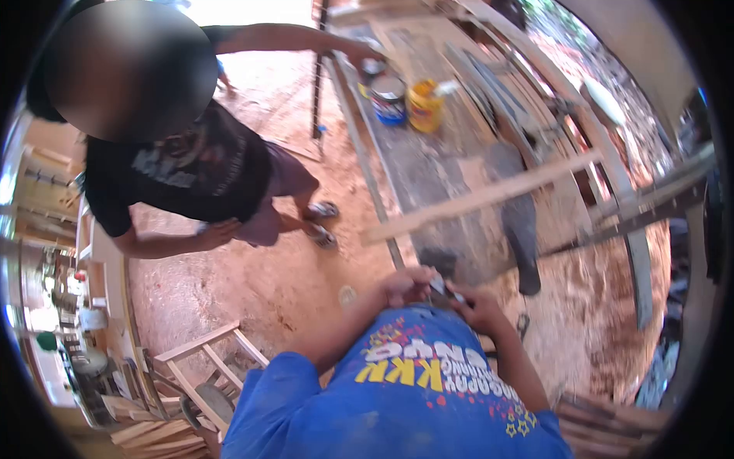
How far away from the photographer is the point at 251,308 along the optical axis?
1.450m

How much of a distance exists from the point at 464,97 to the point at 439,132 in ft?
0.622

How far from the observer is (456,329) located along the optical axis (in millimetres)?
362

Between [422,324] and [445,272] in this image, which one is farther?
[445,272]

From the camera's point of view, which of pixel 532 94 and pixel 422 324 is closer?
pixel 422 324

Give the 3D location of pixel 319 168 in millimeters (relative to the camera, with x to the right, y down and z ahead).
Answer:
(-332, -420, 1591)

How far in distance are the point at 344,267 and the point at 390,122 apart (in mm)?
942

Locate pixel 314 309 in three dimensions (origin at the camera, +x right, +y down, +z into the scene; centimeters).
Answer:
(-31.9, 49.2, 138.6)

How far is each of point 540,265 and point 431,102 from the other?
1.379 m

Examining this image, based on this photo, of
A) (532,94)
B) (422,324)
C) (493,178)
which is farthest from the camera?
(532,94)

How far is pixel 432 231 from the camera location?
0.601 meters

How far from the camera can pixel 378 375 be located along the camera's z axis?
0.777ft

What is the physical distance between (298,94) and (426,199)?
1.719 meters

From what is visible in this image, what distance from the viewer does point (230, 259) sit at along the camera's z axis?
1.509 meters

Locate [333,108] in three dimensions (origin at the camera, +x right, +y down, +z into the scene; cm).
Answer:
(-23.9, -86.6, 154.1)

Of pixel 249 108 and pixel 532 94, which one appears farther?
pixel 249 108

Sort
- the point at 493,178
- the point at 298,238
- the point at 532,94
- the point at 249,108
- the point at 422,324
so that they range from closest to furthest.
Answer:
the point at 422,324, the point at 493,178, the point at 532,94, the point at 298,238, the point at 249,108

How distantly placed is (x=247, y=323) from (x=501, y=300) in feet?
5.515

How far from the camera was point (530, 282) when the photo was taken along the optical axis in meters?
0.489

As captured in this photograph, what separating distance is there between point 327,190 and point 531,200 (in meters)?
1.258

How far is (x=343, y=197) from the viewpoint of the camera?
1524 millimetres

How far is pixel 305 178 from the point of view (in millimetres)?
946

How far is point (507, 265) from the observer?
550mm
